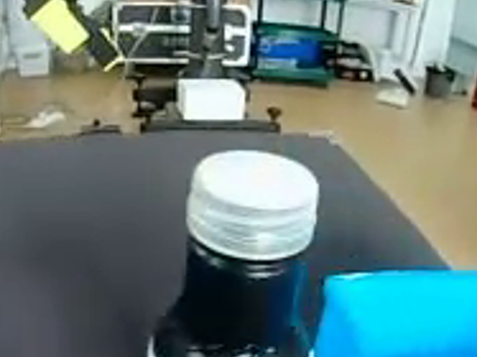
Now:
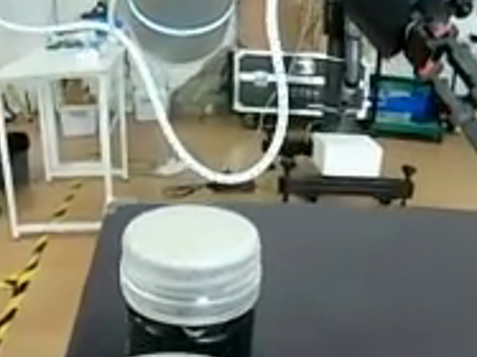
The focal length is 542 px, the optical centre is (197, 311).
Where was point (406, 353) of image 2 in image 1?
[24, 260]
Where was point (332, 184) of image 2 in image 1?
[192, 128]
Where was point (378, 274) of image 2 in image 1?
[48, 192]
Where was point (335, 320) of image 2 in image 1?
out of view
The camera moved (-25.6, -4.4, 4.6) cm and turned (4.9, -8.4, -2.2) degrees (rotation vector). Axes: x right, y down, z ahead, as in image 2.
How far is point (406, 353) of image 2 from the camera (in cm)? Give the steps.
Match in image 1: (24, 260)
Lens distortion: too large to triangulate
Depth ≈ 42.8 cm
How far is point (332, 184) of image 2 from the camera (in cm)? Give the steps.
Match in image 1: (192, 128)
Lens distortion: too large to triangulate
Depth ≈ 241.5 cm
